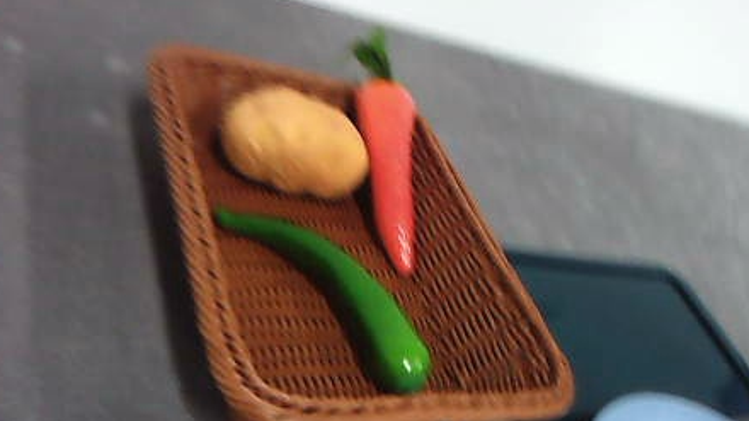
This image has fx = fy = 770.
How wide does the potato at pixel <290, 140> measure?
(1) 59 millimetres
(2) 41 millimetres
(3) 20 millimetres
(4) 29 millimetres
(1)
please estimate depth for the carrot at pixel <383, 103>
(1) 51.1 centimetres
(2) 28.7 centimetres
(1)
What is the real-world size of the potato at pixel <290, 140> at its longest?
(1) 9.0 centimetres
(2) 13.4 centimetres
(1)
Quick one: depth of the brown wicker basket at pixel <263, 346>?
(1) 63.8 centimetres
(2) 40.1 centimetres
(2)
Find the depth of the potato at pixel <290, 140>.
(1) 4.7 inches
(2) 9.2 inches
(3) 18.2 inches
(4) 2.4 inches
(3)
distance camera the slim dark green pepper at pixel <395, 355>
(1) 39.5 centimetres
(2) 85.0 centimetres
(1)
